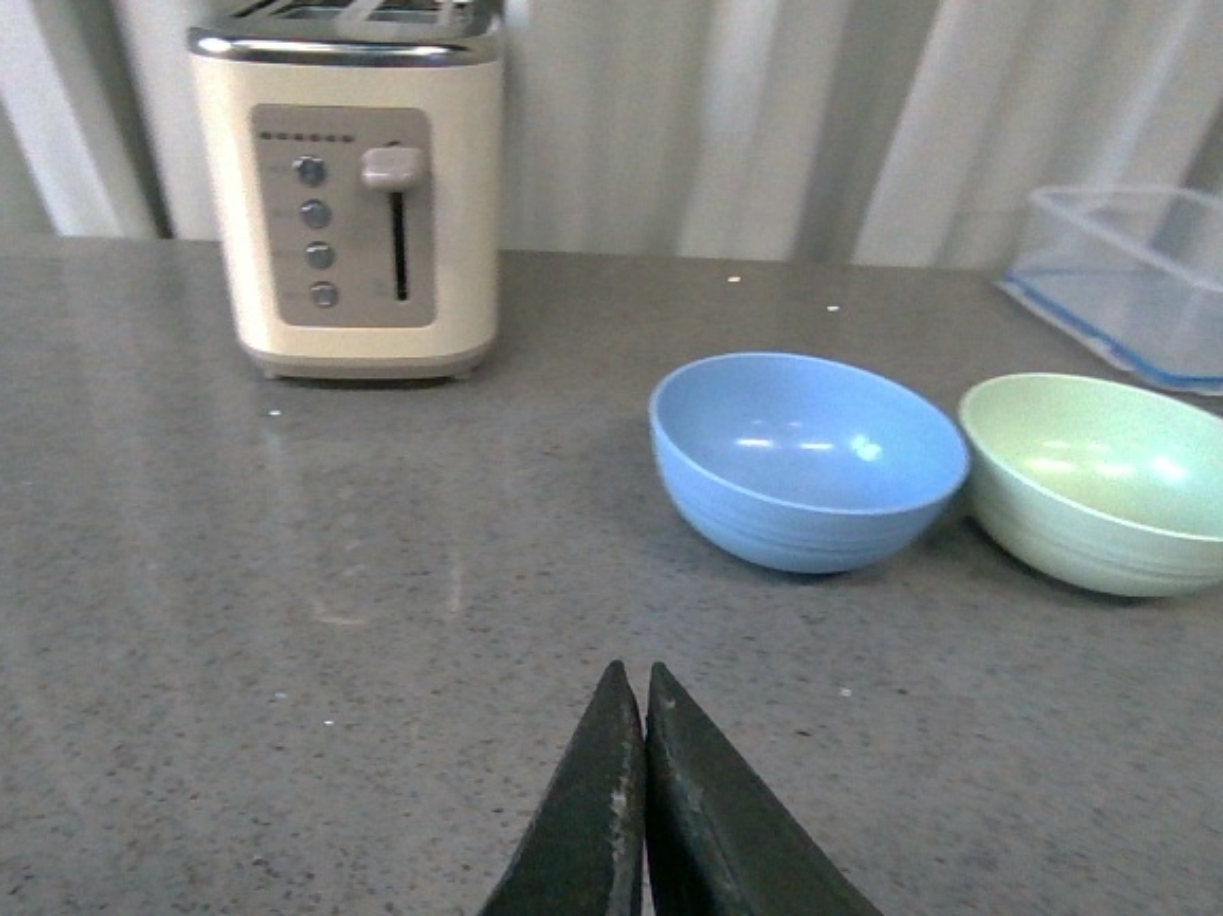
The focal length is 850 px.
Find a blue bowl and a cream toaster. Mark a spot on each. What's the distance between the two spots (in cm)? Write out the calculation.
Blue bowl: at (811, 466), depth ≈ 42.1 cm
Cream toaster: at (350, 111), depth ≈ 39.6 cm
Gap across the image ≈ 27.9 cm
Depth gap = 42.1 - 39.6 = 2.5 cm
Straight-line distance = sqrt(gap across the image^2 + depth gap^2) = sqrt(27.9^2 + 2.5^2) = 28.0 cm
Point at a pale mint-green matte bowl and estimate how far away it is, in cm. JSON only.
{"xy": [1099, 472], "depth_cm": 42.1}
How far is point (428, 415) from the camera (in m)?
0.471
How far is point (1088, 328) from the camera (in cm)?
60.5
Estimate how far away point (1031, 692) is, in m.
0.322
